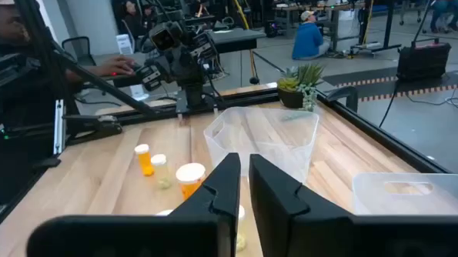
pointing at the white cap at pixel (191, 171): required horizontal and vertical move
Left 5.9 centimetres, down 15.2 centimetres.

